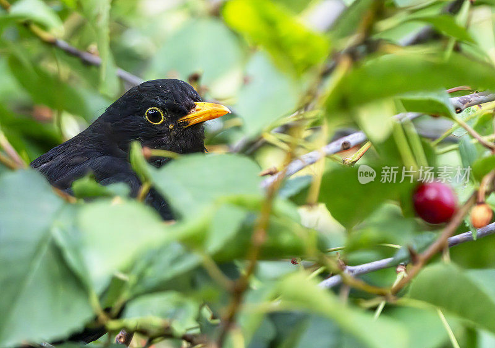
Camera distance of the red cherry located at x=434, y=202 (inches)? 13.5 in
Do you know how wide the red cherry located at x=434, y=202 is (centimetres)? 1.7 cm
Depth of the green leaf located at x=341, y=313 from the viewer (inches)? 9.8 in
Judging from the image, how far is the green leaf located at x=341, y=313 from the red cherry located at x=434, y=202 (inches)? 4.4 in
